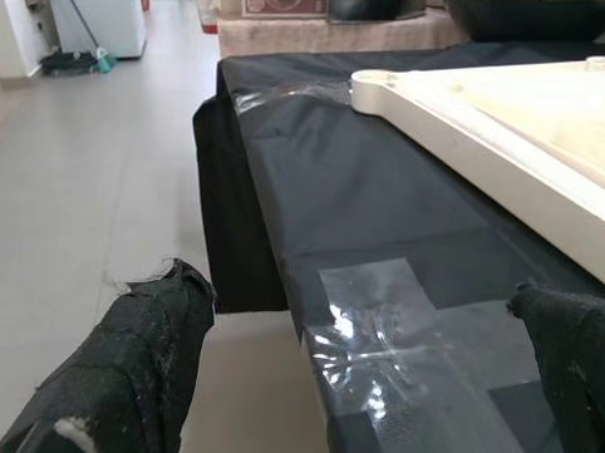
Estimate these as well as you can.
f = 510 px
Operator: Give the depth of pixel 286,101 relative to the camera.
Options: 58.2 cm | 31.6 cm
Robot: 58.2 cm
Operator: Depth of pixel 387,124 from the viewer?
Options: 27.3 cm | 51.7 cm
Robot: 51.7 cm
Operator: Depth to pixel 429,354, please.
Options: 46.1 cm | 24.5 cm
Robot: 24.5 cm
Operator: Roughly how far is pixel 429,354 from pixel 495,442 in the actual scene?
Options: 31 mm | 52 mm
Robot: 52 mm
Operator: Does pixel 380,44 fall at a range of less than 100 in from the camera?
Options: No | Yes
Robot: Yes
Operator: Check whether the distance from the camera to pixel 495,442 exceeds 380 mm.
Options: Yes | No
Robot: No
